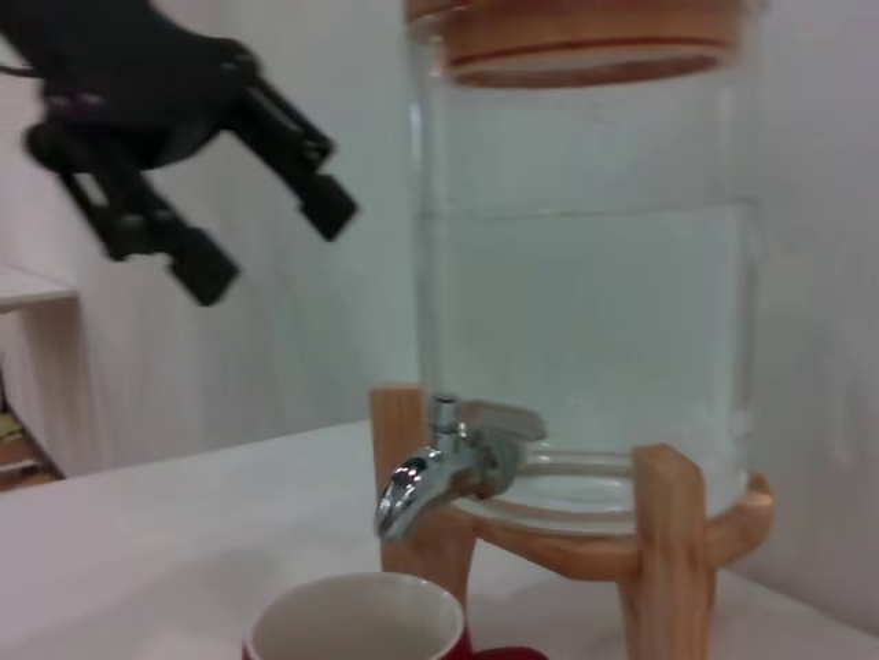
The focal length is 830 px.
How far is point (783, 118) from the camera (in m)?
0.478
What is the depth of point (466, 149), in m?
0.345
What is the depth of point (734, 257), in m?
0.336
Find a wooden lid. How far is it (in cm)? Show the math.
Pixel: (583, 33)
Opposite edges: (440, 44), (738, 44)
Span in the image = 738 - 440 = 298 px
Actual span ≈ 11.8 cm
Depth = focal length * actual span / span in the image = 830 * 11.8 / 298 = 32.9 cm
